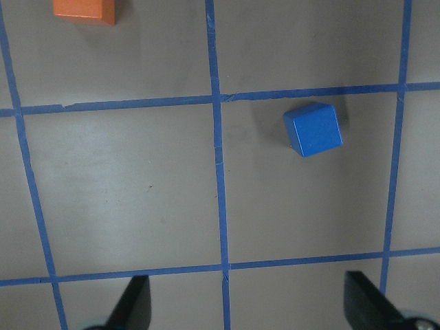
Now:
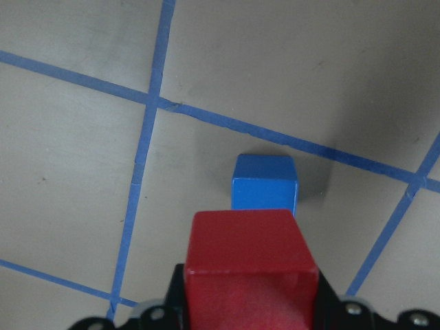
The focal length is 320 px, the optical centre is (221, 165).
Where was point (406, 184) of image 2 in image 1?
[396, 93]
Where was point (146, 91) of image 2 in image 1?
[210, 94]
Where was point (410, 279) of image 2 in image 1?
[427, 159]
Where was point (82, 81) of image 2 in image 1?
[166, 102]
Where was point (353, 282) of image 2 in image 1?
[391, 177]
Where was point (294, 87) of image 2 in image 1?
[304, 56]
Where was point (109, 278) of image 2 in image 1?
[217, 249]
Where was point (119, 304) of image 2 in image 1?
[230, 271]
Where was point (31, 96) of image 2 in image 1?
[131, 126]
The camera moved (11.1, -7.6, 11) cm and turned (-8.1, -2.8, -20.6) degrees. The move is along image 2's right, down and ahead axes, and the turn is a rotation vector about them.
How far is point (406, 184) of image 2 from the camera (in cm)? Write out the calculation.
Same point in image 1: (396, 93)
Lens distortion: small
With the camera's turn undone = (396, 93) rotated by (8.1, 2.8, 20.6) degrees = (446, 116)
Disparity in y = 116 - 184 = -68 px
Pixels from centre = 116 - 165 = -49 px
Depth = (focal length × move down - pixels from centre × move ahead) / disparity = (320 × (-7.6) - (-49) × 11) / (-68) = (-2432 - (-539)) / (-68) = -1893 / (-68) = 27.8 cm
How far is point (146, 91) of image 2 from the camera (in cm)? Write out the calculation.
Same point in image 1: (210, 94)
Lens distortion: small
With the camera's turn undone = (210, 94) rotated by (8.1, 2.8, 20.6) degrees = (260, 49)
Disparity in x = 260 - 146 = 114 px
Pixels from centre = 260 - 221 = 39 px
Depth = (focal length × move right - pixels from centre × move ahead) / disparity = (320 × 11.1 - 39 × 11) / 114 = (3552 - 429) / 114 = 3123 / 114 = 27.4 cm
